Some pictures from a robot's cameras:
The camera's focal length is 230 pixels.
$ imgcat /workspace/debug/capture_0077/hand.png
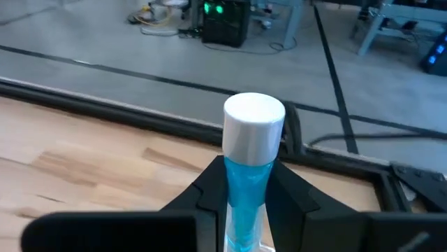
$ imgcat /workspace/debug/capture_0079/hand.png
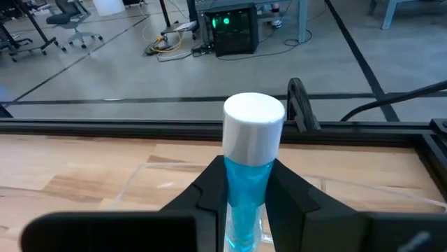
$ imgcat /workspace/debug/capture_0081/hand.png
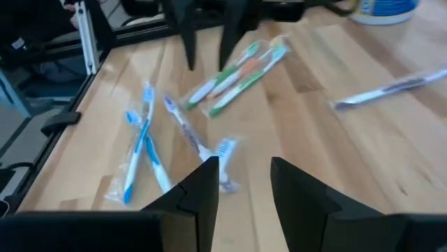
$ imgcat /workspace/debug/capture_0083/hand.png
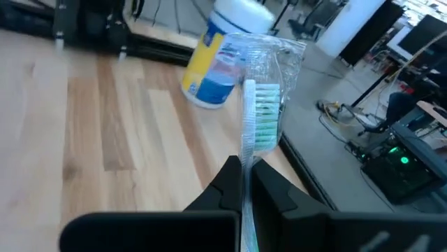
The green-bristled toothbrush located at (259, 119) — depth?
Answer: 9.8 cm
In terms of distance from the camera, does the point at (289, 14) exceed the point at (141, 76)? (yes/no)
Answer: yes
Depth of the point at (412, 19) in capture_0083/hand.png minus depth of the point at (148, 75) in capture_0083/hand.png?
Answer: 425.9 cm
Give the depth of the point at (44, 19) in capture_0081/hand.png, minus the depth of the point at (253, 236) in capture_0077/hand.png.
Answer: 93.5 cm
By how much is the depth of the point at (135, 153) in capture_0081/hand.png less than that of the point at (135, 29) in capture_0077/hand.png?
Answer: 256.9 cm
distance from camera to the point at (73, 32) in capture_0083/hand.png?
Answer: 41.5 cm
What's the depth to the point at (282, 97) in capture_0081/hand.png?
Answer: 32.2 cm
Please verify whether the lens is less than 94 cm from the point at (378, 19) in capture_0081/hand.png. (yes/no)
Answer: yes
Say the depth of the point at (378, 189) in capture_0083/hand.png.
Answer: 240.0 cm
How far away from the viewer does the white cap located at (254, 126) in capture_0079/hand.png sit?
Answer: 7.6 cm
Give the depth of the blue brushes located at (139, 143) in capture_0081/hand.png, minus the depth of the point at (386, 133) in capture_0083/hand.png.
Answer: -229.3 cm
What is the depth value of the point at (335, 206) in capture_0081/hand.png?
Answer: 6.1 cm
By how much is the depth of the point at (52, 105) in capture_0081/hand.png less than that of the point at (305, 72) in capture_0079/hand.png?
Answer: 91.1 cm
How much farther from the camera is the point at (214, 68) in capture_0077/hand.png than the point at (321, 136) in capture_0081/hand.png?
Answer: 202.1 cm
